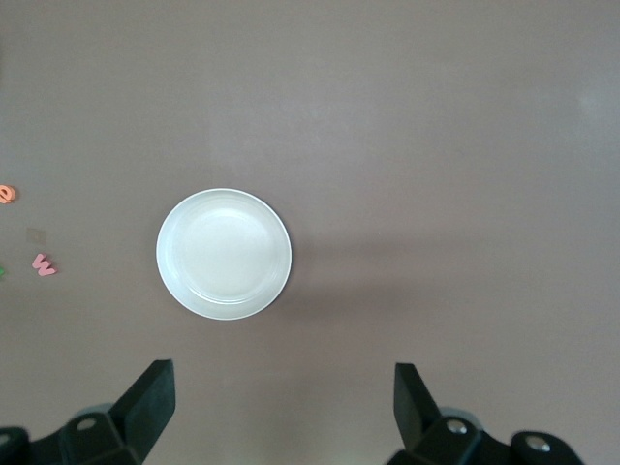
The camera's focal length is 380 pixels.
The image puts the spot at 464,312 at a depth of fifty-nine centimetres.
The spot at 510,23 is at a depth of fifty-two centimetres.
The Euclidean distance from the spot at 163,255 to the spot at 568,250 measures sixty-one centimetres.
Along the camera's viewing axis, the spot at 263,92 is fifty-four centimetres out.
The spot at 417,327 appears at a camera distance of fifty-nine centimetres.
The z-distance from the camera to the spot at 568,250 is fifty-seven centimetres.
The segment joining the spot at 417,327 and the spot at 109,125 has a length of fifty-six centimetres.
